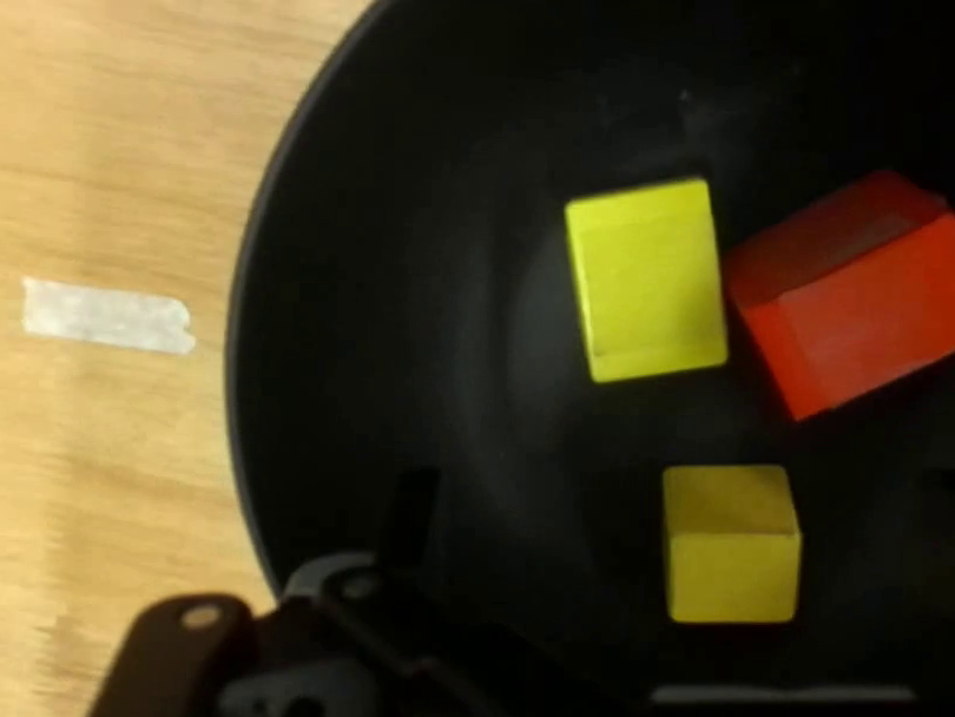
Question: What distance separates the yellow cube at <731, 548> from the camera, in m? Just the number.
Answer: 0.18

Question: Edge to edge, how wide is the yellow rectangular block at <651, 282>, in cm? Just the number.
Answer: 3

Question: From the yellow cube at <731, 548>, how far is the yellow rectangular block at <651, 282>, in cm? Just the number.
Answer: 6

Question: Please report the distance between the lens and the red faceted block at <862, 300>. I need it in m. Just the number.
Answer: 0.16

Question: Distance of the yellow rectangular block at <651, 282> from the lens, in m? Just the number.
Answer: 0.17

